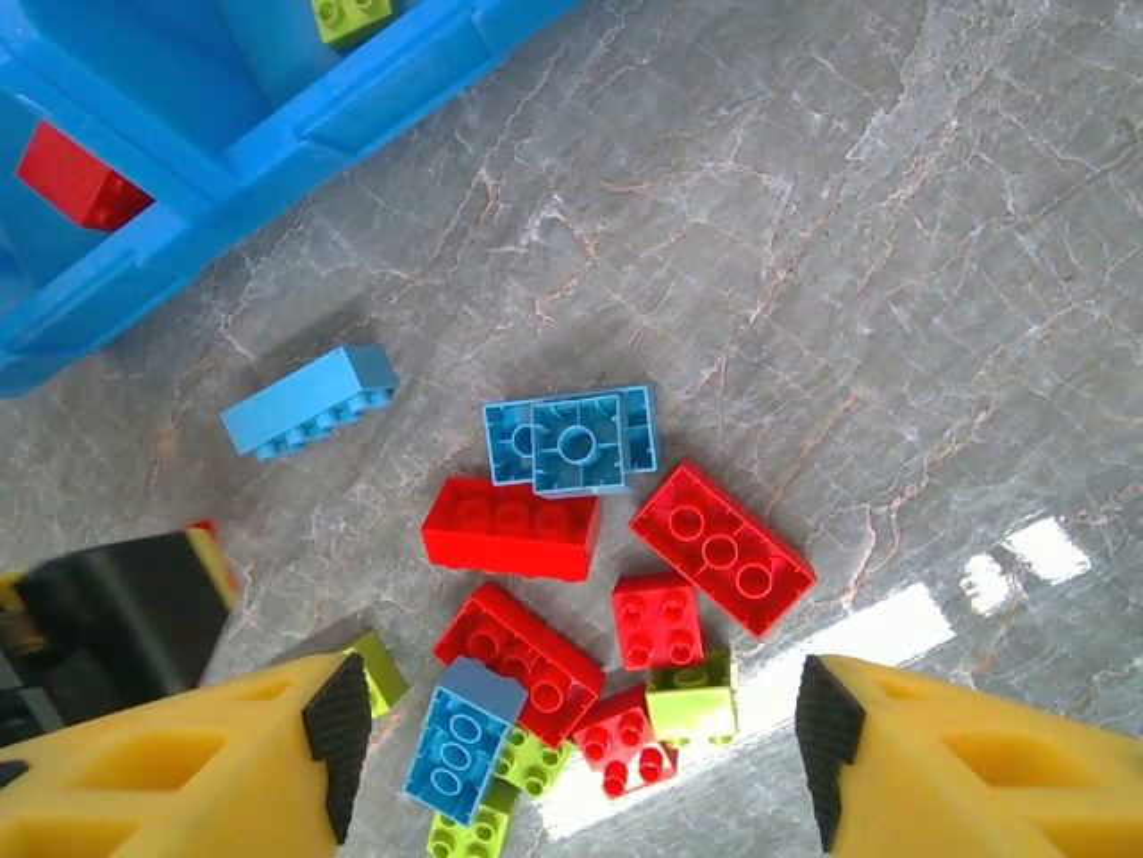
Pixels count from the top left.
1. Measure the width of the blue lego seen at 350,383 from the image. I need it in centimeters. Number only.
3
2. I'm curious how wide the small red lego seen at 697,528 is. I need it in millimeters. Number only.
33
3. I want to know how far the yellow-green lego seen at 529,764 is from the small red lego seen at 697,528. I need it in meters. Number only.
0.13
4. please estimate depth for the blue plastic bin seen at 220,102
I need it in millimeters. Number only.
260
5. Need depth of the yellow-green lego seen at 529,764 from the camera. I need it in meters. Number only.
0.30
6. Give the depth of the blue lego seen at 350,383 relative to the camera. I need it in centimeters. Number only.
27
